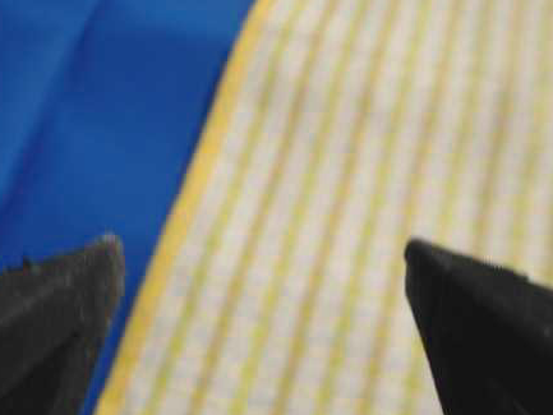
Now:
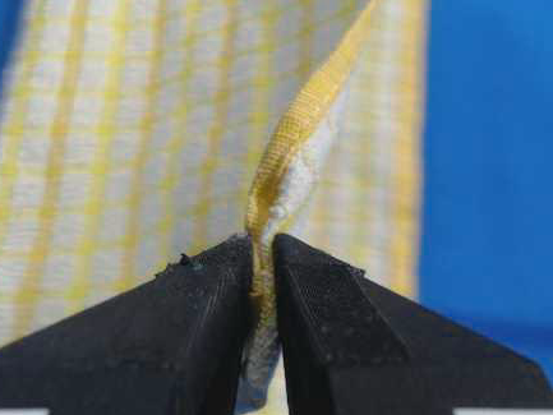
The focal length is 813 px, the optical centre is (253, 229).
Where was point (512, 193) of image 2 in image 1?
out of view
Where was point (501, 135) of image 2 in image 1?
out of view
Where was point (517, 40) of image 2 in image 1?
out of view
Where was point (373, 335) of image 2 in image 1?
on the gripper
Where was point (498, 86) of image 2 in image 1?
out of view
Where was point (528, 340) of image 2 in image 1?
out of view
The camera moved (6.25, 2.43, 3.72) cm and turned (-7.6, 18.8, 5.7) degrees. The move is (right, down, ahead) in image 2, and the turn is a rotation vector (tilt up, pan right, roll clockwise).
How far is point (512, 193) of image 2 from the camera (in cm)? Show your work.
Match in image 1: out of view, so can't triangulate
Depth by eye ≈ 28.4 cm
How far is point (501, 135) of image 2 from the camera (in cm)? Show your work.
Match in image 1: out of view, so can't triangulate
Depth by eye ≈ 29.3 cm
